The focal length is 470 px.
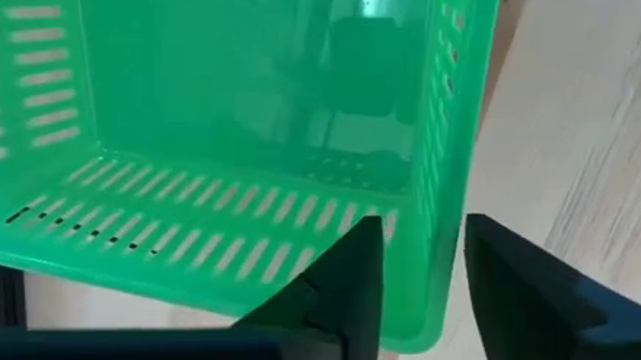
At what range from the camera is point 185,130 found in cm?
21.1

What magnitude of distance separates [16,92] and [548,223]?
0.708ft

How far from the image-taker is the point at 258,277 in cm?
14.7

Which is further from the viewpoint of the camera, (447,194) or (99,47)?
(99,47)

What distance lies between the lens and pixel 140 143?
0.22 meters

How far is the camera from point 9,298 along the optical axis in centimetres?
30.9

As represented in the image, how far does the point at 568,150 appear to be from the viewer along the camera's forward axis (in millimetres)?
183

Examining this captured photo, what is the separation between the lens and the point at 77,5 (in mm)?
201

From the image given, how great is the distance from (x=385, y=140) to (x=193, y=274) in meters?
0.09

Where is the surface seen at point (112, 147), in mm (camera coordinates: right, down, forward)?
(-91, -15, 222)

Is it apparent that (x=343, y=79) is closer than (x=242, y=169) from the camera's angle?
Yes

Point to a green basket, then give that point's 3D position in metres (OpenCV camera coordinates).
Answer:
[230,77], at (-0.036, -0.042, 0.197)

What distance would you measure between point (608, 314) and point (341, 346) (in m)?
0.04

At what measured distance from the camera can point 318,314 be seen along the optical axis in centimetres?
6.4

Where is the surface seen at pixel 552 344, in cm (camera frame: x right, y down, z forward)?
(3.1, 2.2, 6.1)

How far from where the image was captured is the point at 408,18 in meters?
0.17

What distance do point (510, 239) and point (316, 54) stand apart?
11.9 centimetres

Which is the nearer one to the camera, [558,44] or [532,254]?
[532,254]
